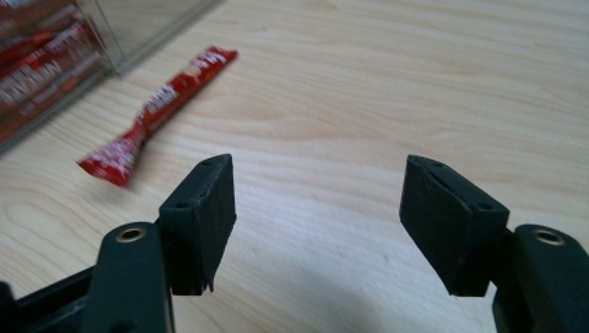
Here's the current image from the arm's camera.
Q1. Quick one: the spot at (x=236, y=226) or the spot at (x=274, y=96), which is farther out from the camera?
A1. spot at (x=274, y=96)

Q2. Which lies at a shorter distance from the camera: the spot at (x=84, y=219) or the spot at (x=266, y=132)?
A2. spot at (x=84, y=219)

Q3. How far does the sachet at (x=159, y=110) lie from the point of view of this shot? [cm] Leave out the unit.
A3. 19.3

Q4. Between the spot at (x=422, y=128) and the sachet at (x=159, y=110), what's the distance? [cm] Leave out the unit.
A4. 16.9

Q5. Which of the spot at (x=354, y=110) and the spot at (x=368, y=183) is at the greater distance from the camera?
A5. spot at (x=354, y=110)

